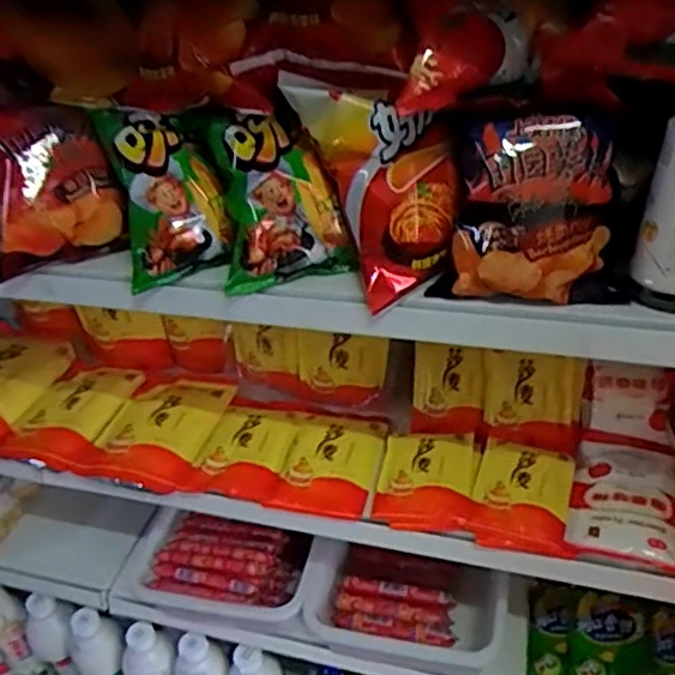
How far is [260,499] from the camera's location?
81.3 centimetres

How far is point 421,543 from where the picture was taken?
0.752 meters

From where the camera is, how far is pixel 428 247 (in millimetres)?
564

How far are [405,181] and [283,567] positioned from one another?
2.242 feet

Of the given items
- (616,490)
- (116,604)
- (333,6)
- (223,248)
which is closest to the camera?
(333,6)

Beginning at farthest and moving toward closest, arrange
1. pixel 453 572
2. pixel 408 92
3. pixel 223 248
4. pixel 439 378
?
pixel 453 572
pixel 439 378
pixel 223 248
pixel 408 92

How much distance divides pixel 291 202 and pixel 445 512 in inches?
14.68

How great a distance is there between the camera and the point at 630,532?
69.8 centimetres

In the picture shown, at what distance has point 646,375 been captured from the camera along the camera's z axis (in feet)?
2.603

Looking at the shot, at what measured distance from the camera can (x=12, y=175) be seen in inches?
26.99

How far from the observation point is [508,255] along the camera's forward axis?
52.9 centimetres

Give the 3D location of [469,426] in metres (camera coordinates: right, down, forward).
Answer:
(0.161, 0.108, 0.834)

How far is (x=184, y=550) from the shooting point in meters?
1.052

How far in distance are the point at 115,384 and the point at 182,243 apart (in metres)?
0.457

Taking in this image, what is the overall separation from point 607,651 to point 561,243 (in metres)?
0.593

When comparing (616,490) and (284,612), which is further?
(284,612)

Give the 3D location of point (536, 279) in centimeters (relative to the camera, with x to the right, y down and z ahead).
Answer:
(15.5, -4.5, 53.4)

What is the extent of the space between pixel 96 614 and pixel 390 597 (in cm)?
60.2

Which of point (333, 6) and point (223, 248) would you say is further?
point (223, 248)

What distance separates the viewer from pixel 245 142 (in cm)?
61.9

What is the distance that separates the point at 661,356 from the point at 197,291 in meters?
0.407

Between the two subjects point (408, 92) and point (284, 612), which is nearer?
point (408, 92)

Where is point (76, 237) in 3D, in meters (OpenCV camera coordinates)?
(-0.271, -0.103, 0.717)
